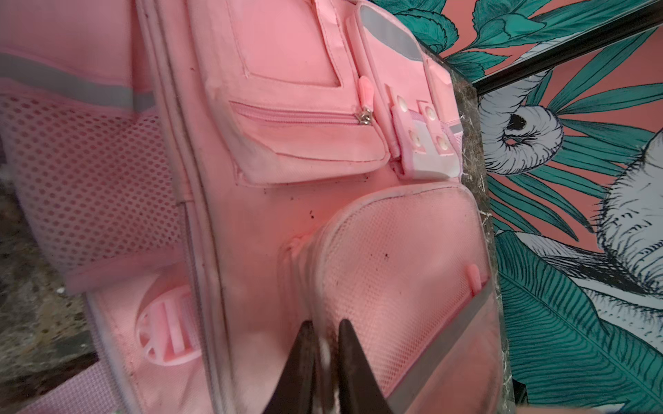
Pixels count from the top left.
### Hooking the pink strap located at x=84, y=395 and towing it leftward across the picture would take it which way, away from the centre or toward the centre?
away from the centre

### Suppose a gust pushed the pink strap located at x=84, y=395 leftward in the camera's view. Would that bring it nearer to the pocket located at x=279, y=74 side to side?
no

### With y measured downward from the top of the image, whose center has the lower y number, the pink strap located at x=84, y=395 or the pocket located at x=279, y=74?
the pocket

